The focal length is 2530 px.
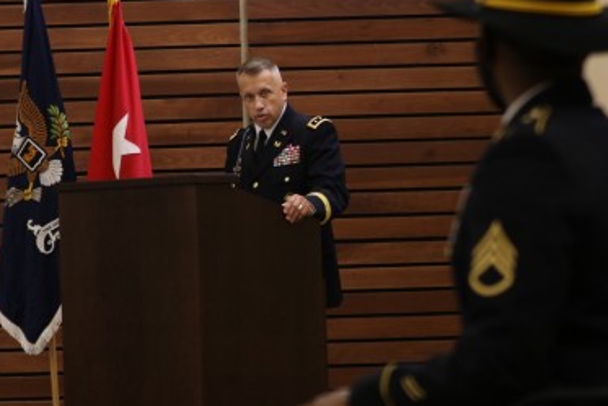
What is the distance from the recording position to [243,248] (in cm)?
809

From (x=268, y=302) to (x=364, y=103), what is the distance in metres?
3.63

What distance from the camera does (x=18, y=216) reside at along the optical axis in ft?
33.3

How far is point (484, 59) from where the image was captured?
339cm

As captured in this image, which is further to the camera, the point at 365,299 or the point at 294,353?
the point at 365,299

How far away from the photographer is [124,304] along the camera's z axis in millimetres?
8114

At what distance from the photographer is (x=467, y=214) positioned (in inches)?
123

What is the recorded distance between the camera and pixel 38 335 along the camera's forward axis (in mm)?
10098

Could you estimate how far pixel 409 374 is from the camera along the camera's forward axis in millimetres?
3087

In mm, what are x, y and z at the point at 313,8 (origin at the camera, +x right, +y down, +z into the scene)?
(45, -895, 11694)

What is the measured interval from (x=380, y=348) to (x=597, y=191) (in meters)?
8.55

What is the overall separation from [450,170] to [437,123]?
0.74ft

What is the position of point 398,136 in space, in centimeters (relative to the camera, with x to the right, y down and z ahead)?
(44, -31, 1168)

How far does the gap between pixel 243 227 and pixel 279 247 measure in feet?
0.56

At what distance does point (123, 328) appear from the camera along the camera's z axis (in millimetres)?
8130

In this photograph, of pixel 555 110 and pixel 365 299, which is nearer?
pixel 555 110

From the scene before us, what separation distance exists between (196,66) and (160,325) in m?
3.67

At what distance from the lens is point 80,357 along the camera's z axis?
8.21m

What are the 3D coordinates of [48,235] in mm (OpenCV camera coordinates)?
(-1017, 130, 10089)

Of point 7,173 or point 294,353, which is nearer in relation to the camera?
point 294,353

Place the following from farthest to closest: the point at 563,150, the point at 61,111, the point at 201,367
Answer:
the point at 61,111 > the point at 201,367 > the point at 563,150

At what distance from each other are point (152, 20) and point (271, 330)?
3698 millimetres

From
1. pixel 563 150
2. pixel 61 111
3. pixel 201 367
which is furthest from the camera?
pixel 61 111
